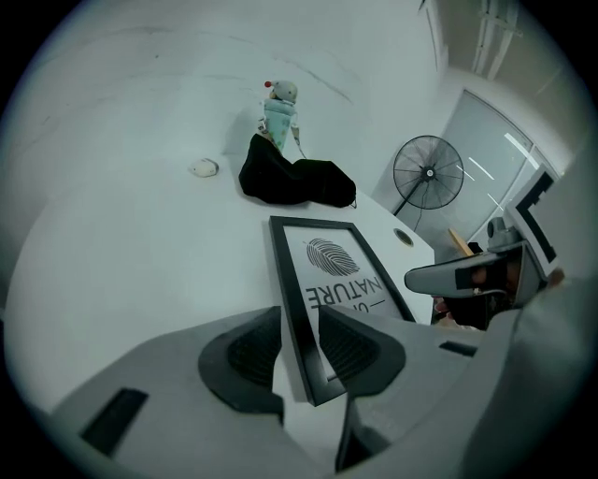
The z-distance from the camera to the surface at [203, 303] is 10.2 centimeters.
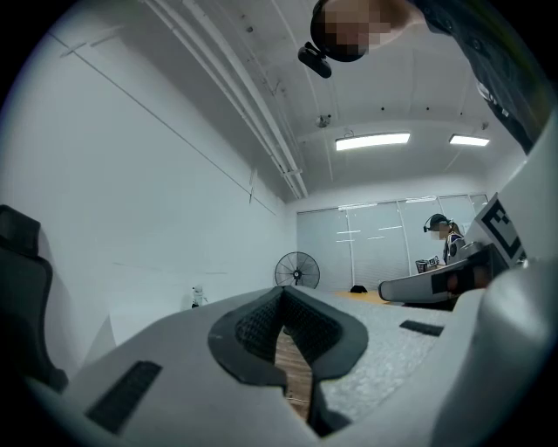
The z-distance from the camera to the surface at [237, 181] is 165.4 centimeters.
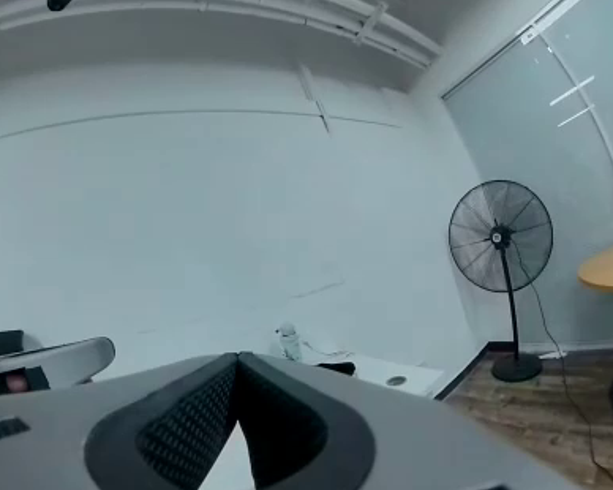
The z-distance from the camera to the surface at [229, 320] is 98.2 centimeters.
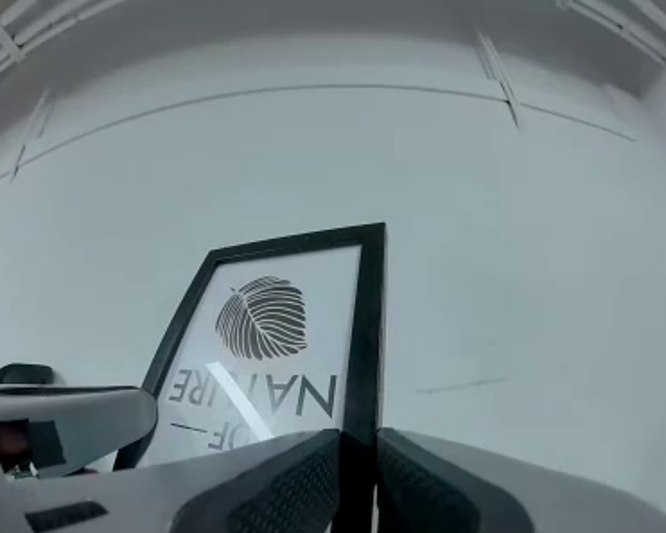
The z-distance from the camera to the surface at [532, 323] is 70.8 centimeters.
